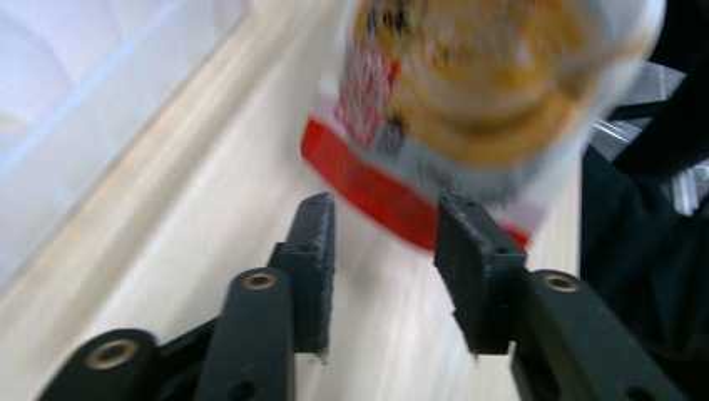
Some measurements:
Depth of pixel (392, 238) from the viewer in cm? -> Somewhere near 16.9 cm.
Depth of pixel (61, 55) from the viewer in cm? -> Somewhere near 16.8 cm.
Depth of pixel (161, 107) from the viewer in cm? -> Somewhere near 16.9 cm.
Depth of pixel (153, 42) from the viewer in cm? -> Somewhere near 13.6 cm.
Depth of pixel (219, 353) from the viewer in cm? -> Somewhere near 5.1 cm.
